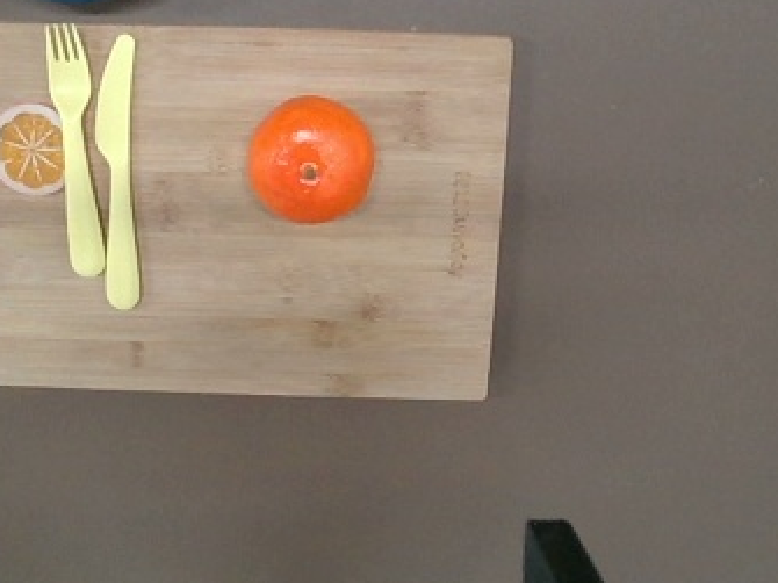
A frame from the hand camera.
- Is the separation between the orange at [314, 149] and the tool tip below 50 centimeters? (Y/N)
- Y.
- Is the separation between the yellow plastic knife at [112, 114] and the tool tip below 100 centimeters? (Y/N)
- Y.
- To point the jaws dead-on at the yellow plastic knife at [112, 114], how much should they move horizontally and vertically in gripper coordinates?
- Left 11.7 centimeters; up 8.0 centimeters.
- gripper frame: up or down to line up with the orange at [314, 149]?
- Up.
